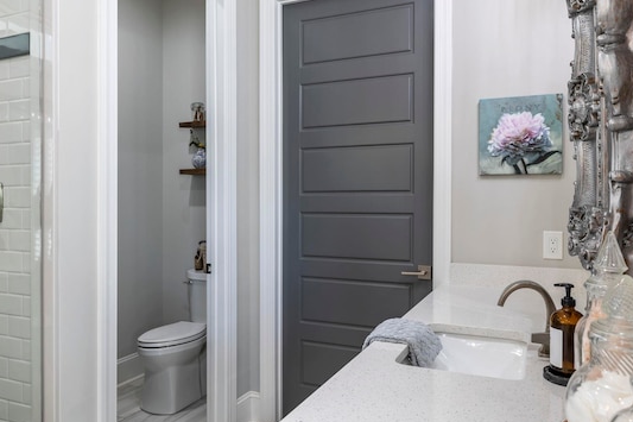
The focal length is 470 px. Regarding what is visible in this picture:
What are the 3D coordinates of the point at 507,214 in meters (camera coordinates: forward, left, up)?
(2.05, -0.85, -0.02)

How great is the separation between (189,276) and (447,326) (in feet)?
7.08

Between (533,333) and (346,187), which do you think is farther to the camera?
(346,187)

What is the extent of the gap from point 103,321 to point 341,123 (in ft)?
4.72

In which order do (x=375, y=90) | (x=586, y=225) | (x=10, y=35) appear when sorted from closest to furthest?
(x=586, y=225)
(x=10, y=35)
(x=375, y=90)

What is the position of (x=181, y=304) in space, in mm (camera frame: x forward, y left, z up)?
(3474, 989, -686)

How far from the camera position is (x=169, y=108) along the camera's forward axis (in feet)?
11.5

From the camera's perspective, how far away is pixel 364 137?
240 cm

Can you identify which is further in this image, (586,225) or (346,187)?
(346,187)

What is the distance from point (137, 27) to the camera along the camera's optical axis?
3.30 m

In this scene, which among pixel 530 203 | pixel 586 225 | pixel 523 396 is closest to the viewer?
pixel 523 396

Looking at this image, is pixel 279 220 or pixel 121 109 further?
pixel 121 109

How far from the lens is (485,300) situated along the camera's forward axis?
1.85 m

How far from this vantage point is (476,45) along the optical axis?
82.4 inches

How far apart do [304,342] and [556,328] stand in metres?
1.76

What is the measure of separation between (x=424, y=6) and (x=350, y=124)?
0.67m

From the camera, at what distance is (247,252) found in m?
2.63

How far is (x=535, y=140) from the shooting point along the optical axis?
198cm

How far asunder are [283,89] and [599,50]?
184cm

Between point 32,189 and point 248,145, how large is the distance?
1.18m

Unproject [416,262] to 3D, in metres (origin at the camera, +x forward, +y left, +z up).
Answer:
(2.31, -0.50, -0.25)

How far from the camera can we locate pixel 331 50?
8.13 ft

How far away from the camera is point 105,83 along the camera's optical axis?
5.92 ft
